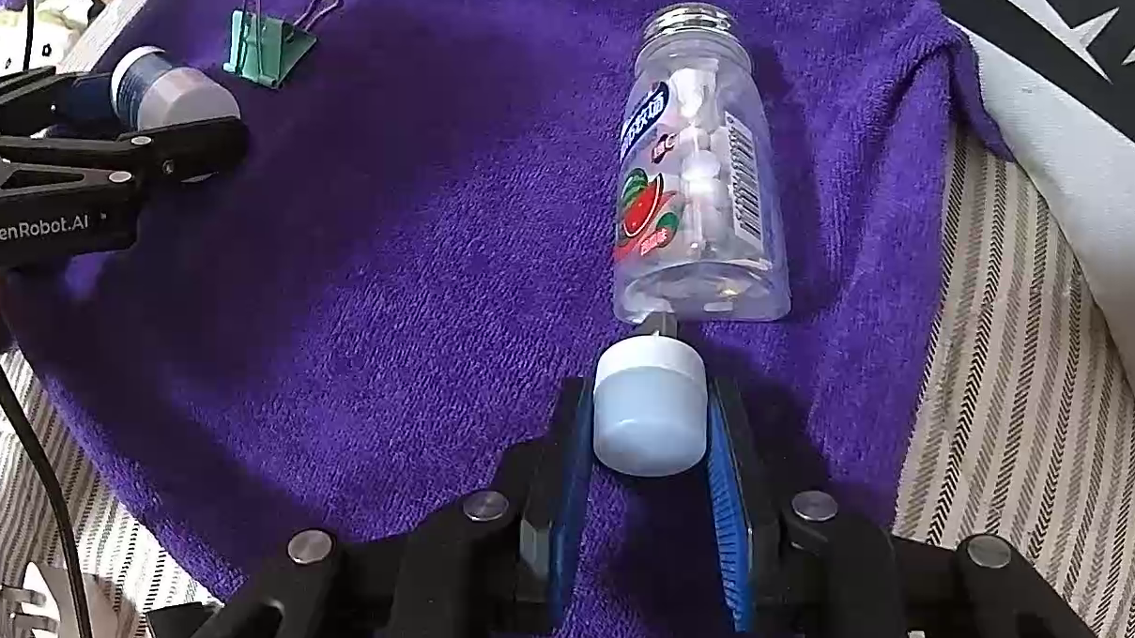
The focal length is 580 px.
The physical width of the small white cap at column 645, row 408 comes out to two centimetres.
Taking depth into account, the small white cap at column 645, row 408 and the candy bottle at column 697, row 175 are five centimetres apart.
